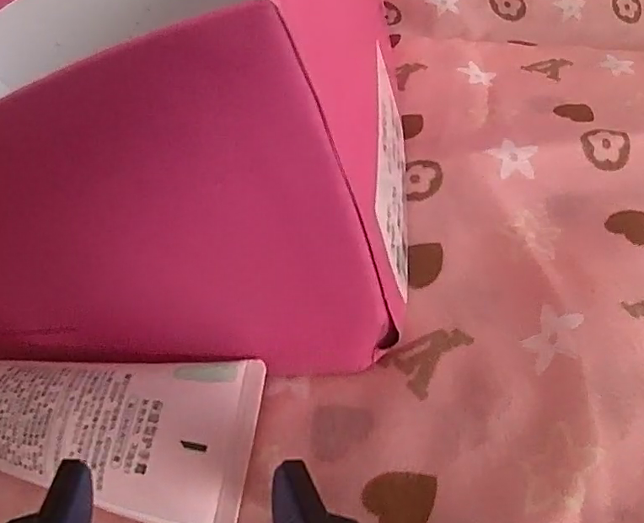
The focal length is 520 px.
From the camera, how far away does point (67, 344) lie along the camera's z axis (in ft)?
0.50

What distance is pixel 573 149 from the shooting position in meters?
0.18

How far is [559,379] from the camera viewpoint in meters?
0.12

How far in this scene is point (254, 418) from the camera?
13.3cm

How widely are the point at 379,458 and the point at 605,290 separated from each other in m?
0.08

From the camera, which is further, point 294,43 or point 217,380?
point 217,380

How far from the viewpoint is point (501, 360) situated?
0.13 metres

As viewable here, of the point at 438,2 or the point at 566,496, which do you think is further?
the point at 438,2

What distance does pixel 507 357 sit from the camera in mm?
134

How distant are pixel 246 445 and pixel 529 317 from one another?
0.09 meters

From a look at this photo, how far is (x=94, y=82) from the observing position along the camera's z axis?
3.02 inches

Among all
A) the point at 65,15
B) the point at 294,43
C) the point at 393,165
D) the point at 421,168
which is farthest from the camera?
the point at 65,15

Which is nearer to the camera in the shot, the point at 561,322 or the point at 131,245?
the point at 131,245

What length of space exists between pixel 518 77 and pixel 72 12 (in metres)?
0.28

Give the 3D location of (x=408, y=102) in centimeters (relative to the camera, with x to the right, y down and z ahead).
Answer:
(4.1, -7.1, 22.5)

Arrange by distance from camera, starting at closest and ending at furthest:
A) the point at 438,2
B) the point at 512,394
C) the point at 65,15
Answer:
the point at 512,394 < the point at 438,2 < the point at 65,15

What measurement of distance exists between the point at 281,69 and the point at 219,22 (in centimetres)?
1.2

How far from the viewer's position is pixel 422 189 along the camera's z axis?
18.5cm

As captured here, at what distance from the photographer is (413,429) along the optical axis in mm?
128

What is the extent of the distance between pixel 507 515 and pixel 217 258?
9.0 cm

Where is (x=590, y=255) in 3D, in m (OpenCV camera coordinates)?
(0.085, -0.005, 0.147)

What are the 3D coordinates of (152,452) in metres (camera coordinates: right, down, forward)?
(-0.044, 0.051, 0.126)

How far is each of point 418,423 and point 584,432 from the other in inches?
1.76
